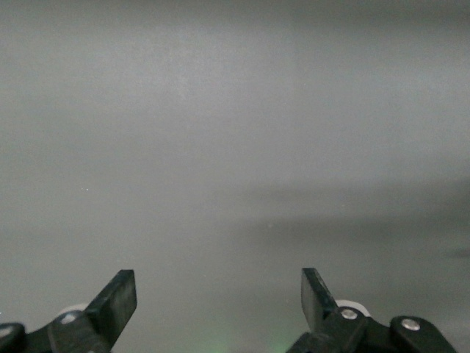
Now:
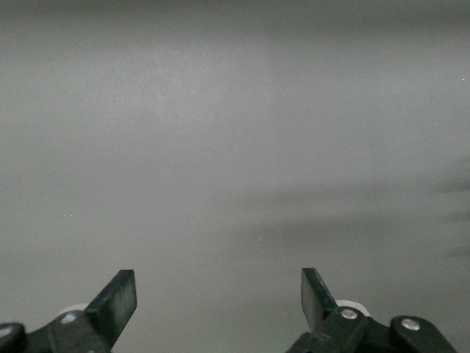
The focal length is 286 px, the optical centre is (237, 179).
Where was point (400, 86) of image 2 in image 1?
[423, 82]
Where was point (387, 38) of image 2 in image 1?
[415, 32]
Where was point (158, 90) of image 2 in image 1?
[181, 70]
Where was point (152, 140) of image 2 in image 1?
[171, 120]
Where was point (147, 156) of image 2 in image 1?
[166, 135]
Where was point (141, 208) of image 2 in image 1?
[156, 187]
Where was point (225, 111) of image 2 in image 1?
[246, 96]
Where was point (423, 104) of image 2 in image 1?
[445, 102]
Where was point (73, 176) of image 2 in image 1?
[91, 151]
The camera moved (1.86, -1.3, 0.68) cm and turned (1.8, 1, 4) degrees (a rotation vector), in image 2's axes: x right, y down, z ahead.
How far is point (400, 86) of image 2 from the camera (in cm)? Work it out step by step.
In image 1: (423, 82)
Lens distortion: small
Without the rotation = (423, 82) rotated by (-1.8, -1, -4) degrees = (407, 81)
Disparity in x = 407 - 400 = 7 px, too small to triangulate
Depth by eye: about 53.8 cm
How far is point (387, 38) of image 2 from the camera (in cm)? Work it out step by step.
In image 1: (415, 32)
Lens distortion: small
Without the rotation = (415, 32) rotated by (-1.8, -1, -4) degrees = (395, 33)
Disparity in x = 395 - 387 = 8 px, too small to triangulate
Depth by eye: about 52.4 cm
